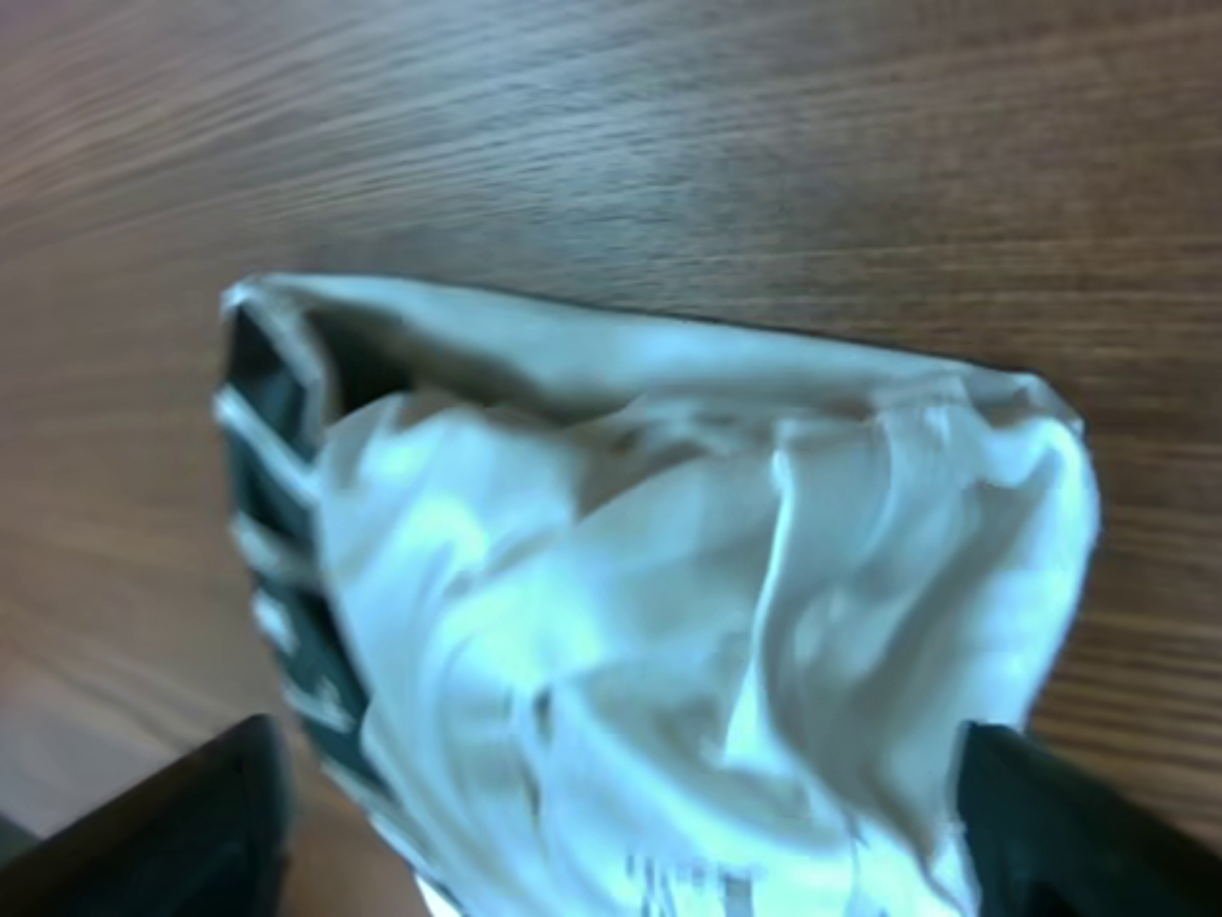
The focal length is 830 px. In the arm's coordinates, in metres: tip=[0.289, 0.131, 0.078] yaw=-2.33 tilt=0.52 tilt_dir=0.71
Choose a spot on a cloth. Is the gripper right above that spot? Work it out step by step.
Cloth: at (665, 556)
Going straight down, the gripper lands at: (756, 612)
Error right in the picture: about -0.014 m
Error up in the picture: about 0.007 m
Picture right, in the arm's axes = (cos(yaw), sin(yaw)) = (cos(-2.33), sin(-2.33)) = (-0.688, -0.725)
Picture up, in the arm's axes = (-sin(yaw), cos(yaw)) = (0.725, -0.688)
Move = error right * picture right + error up * picture up = -0.014 * (-0.688, -0.725) + 0.007 * (0.725, -0.688) = (0.015, 0.005) m
New position = tip + move = (0.289, 0.131) + (0.015, 0.005) = (0.304, 0.136) m
Distance to move = sqrt(0.015^2 + 0.005^2) = 0.016 m
Lined up (within 0.02 m)? 0.016 < 0.02, so yes
